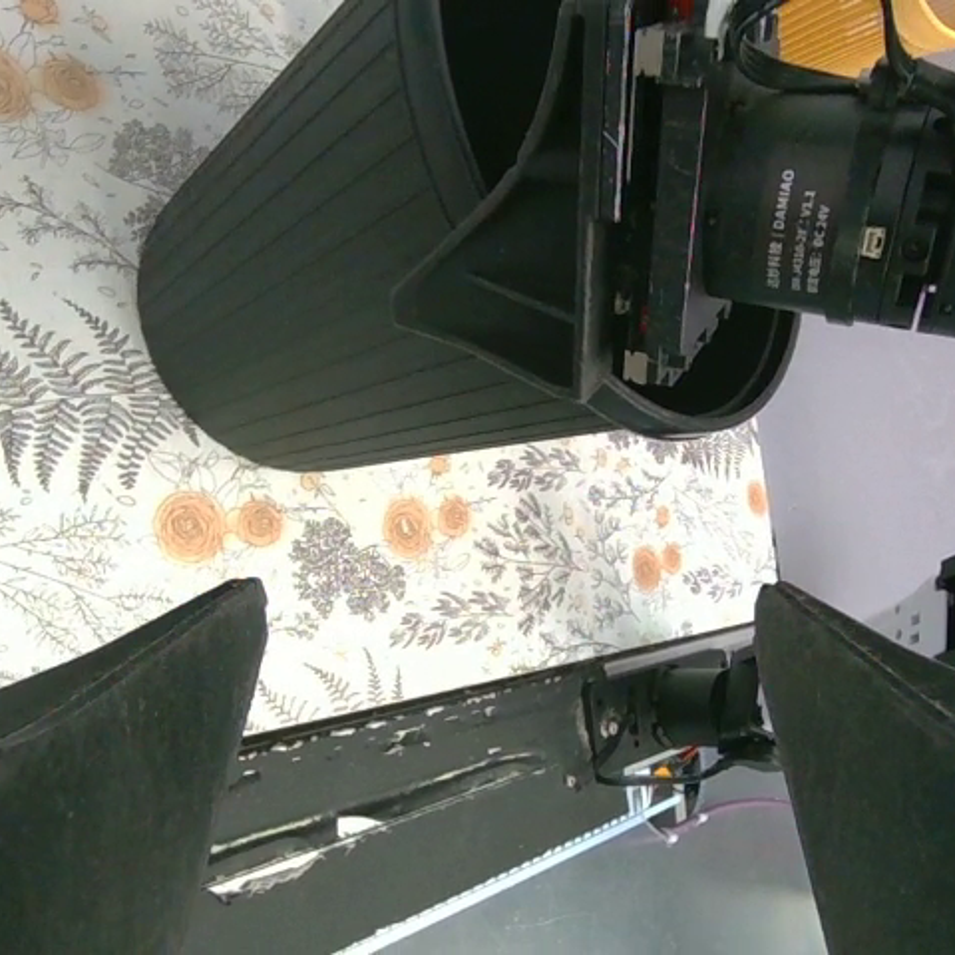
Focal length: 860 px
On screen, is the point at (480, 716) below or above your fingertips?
below
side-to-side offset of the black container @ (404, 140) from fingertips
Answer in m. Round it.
0.04 left
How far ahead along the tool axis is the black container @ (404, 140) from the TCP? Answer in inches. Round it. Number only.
7
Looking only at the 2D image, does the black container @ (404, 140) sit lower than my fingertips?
no
